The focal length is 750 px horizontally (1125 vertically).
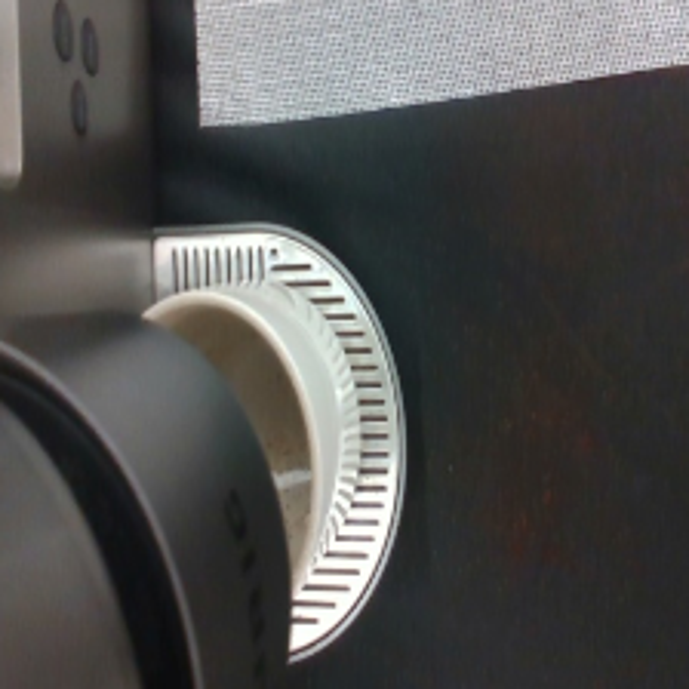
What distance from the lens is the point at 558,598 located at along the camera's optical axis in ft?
1.267

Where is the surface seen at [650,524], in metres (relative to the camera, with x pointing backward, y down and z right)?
(-0.379, 0.059, 0.146)

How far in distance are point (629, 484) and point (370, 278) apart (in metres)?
0.147

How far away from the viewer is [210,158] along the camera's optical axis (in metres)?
0.403

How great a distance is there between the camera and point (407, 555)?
1.299 feet

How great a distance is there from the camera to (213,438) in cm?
18.1

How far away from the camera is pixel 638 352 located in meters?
0.377

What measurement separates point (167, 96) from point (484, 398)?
0.198m

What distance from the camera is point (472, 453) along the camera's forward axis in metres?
0.390

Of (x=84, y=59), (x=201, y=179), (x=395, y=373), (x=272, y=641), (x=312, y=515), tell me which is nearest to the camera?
(x=272, y=641)

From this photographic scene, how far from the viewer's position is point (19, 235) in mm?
274

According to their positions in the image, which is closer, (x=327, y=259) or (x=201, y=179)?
(x=327, y=259)

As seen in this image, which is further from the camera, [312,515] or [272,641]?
[312,515]

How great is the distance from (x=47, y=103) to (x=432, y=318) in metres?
0.193

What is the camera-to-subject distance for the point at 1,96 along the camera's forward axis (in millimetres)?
276

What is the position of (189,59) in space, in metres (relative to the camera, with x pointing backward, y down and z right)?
(-0.403, -0.101, -0.088)

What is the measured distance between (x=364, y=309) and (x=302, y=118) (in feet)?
0.260
